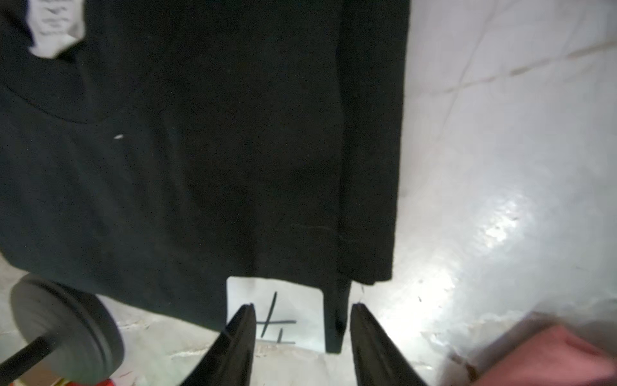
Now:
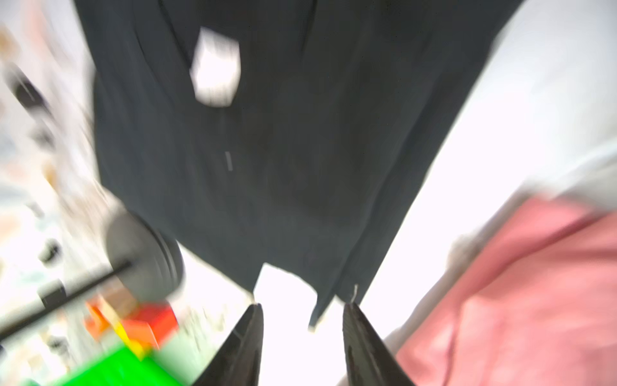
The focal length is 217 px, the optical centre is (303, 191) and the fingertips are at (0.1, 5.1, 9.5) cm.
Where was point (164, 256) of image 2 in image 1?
[87, 329]
